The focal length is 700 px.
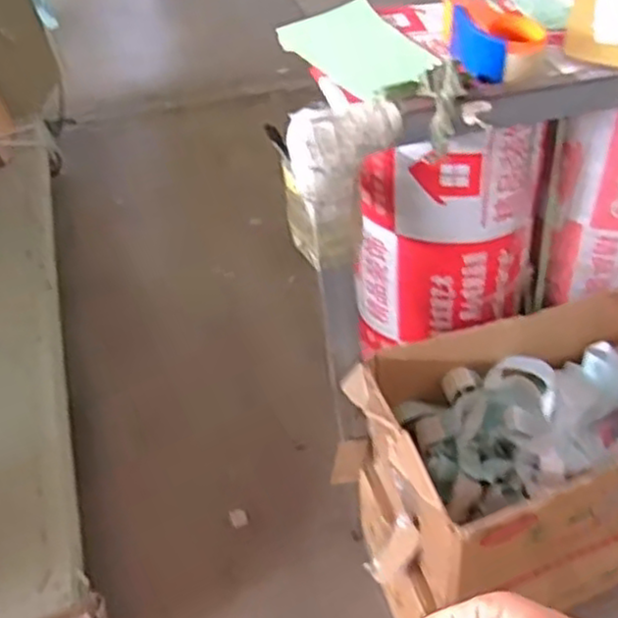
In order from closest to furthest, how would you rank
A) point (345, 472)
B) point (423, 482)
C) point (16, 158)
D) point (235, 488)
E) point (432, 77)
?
point (432, 77)
point (423, 482)
point (345, 472)
point (235, 488)
point (16, 158)

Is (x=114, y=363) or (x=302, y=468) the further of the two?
(x=114, y=363)

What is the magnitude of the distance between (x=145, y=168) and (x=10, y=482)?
1.205 m

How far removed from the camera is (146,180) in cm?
238.5

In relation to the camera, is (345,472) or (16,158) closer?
(345,472)

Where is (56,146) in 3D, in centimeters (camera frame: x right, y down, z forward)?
(-73.2, -49.2, 242.5)

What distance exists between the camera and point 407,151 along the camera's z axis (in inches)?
37.65

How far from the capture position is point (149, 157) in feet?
7.880

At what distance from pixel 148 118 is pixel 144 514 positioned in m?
1.379

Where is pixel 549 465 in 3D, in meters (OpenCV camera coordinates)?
(0.367, 0.239, 1.002)

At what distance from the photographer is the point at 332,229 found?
88.6cm

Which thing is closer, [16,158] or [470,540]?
[470,540]

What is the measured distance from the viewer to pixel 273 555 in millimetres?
1476

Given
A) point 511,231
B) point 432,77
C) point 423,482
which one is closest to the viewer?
point 432,77

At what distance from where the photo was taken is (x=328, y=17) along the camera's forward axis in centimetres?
96.7

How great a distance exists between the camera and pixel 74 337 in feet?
7.320

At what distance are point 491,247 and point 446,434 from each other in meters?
0.306

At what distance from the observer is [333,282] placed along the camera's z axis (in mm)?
948

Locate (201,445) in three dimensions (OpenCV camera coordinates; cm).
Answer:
(-21.8, 30.9, 164.9)

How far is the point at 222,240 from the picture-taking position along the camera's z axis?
2328 mm

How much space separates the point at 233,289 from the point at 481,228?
4.583 ft

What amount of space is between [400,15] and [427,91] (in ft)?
0.866

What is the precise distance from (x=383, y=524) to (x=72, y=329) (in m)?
1.318
